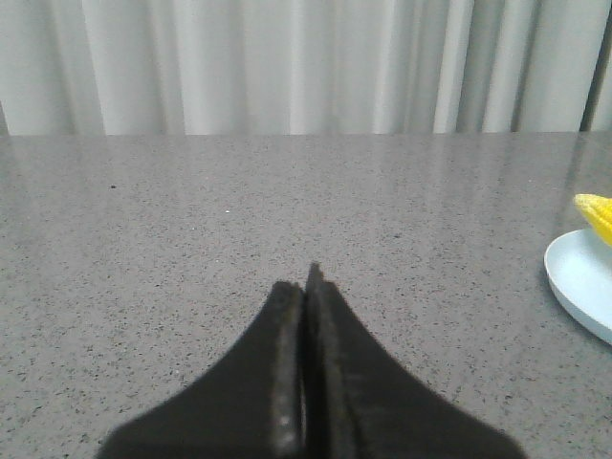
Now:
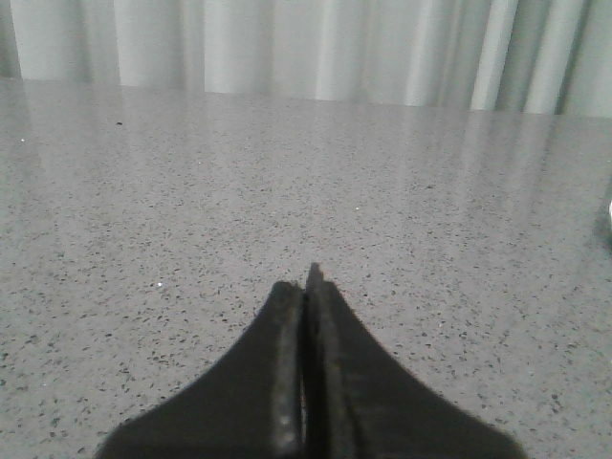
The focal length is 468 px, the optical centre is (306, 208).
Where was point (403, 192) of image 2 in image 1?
[373, 244]
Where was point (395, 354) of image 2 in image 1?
hidden
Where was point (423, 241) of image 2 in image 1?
[391, 298]
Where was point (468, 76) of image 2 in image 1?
[428, 102]
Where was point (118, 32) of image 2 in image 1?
[98, 88]
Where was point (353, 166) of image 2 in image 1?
[329, 217]
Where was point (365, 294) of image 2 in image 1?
hidden
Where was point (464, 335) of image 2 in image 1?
hidden
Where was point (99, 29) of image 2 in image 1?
[80, 83]
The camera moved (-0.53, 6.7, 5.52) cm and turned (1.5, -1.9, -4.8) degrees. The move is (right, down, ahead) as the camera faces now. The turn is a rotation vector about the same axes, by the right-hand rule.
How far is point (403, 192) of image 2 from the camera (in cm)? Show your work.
Same point in image 1: (373, 244)
Lens distortion: small
Corrected for the turn = (373, 244) rotated by (-1.5, 1.9, 4.8) degrees = (385, 263)
Shift in y = 263 - 192 = 71 px
Pixels from centre = 263 - 208 = 55 px
Depth = (focal length · move down - pixels from centre · move ahead) / shift = (468 · 6.7 - 55 · 5.52) / 71 = (3135.6 - 303.6) / 71 = 2832 / 71 = 39.9 cm
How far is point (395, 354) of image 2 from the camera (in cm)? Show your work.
Same point in image 1: hidden, so can't triangulate
Depth by eye ≈ 22.0 cm
